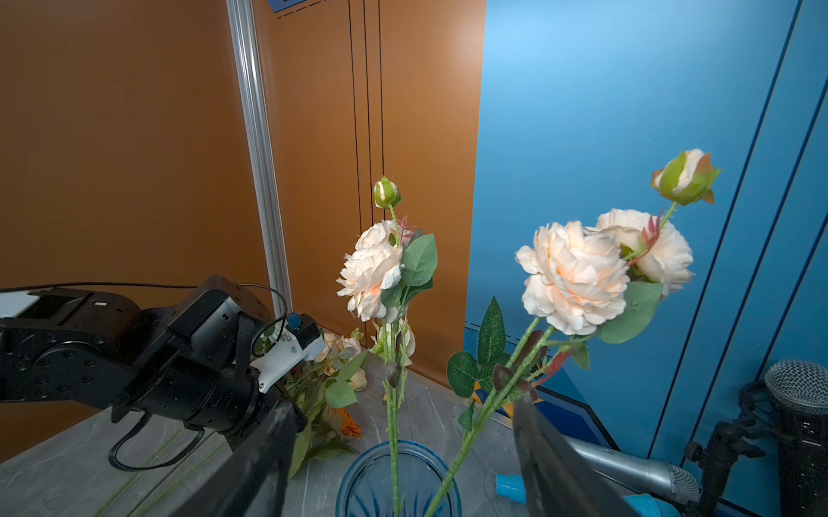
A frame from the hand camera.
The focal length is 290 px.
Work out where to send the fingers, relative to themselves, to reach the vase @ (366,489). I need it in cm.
left: 3.6 cm, then down: 20.7 cm, then forward: 8.2 cm
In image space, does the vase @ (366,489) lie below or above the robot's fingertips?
below
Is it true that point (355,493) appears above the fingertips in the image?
nope
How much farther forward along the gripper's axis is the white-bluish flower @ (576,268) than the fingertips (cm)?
about 9.6 cm
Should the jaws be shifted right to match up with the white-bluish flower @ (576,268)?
yep
